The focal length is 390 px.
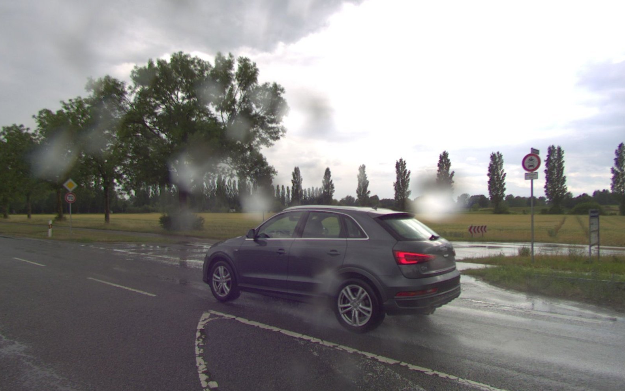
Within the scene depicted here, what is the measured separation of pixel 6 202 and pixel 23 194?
1938cm

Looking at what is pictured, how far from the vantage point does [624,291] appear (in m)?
6.96

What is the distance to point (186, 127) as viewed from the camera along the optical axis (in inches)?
987

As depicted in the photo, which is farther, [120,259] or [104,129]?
[104,129]

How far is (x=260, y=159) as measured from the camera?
25607 millimetres

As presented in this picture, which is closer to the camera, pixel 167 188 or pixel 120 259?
pixel 120 259

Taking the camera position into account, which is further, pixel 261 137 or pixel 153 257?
pixel 261 137

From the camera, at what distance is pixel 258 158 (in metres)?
25.9

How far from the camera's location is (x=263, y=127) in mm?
28911

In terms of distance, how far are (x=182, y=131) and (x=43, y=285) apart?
18357mm

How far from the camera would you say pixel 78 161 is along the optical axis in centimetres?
3890

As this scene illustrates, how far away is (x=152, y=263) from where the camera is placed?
11.7 meters

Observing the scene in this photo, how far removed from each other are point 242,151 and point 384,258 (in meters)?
23.9

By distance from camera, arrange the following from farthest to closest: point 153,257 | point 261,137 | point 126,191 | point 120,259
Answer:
point 126,191 > point 261,137 > point 153,257 > point 120,259

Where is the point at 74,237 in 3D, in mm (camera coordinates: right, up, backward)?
(-15541, -2614, -24890)

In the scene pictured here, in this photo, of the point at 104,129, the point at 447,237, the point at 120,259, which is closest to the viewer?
the point at 447,237

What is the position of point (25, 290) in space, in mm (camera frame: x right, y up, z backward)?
(-5270, -1698, -6953)

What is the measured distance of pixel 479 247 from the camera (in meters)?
4.02

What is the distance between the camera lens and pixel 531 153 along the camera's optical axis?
13.1 metres

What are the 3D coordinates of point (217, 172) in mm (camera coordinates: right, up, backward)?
(-8500, 1994, -34953)

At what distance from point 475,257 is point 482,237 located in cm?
25

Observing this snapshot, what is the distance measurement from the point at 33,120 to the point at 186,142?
30.1 meters

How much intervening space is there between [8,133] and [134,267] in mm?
45603
